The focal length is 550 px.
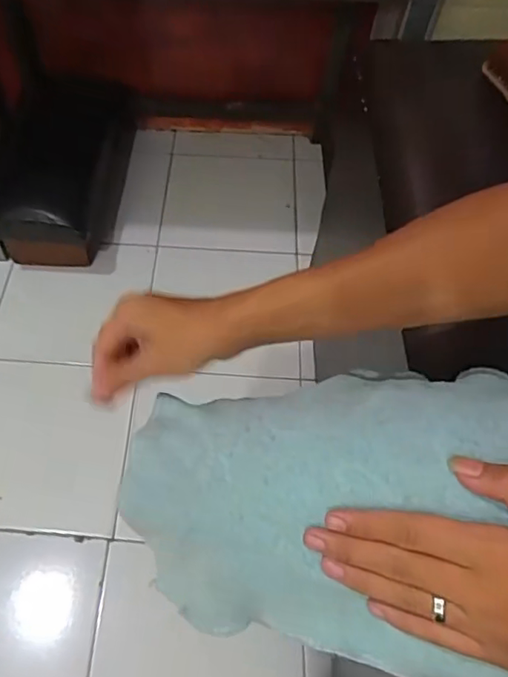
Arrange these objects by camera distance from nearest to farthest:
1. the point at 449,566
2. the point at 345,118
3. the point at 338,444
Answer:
the point at 449,566 < the point at 338,444 < the point at 345,118

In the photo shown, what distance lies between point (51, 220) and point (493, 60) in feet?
2.43

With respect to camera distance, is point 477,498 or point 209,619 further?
point 209,619

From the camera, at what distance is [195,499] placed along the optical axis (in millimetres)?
352

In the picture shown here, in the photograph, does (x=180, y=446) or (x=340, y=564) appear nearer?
(x=340, y=564)

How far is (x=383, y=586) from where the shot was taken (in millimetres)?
323

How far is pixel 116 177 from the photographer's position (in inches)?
58.35

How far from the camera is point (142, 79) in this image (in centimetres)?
123.7

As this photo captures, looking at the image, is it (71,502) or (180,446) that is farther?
(71,502)

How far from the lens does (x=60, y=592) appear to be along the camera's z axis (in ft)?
2.76

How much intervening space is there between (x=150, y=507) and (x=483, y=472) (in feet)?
0.66

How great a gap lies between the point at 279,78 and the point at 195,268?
468 mm

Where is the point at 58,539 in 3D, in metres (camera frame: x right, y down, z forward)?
(-0.316, 0.319, 0.866)

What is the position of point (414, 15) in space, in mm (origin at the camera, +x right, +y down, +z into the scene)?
(202, -415, 713)

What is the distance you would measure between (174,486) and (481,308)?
22.0 centimetres

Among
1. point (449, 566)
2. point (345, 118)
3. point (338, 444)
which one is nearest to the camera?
point (449, 566)

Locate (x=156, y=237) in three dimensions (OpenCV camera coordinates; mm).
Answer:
(-225, -229, 1211)

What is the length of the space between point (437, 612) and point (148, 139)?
1.32 m

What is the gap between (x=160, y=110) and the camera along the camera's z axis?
1.32 metres

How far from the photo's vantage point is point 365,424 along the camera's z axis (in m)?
0.35

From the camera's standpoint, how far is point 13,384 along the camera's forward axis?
38.75 inches

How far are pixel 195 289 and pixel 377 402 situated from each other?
0.85 metres

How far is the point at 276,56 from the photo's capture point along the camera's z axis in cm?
114.8
